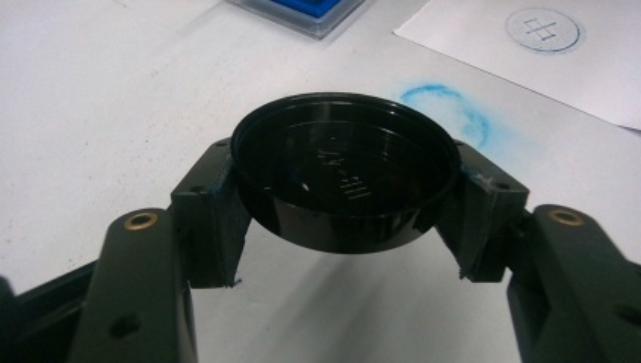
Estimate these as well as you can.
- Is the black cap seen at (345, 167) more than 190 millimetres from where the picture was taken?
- no
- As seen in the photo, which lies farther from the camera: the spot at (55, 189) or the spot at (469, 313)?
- the spot at (55, 189)
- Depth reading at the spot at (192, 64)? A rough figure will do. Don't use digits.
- two hundred two millimetres
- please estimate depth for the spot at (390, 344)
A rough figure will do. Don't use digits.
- one hundred sixteen millimetres
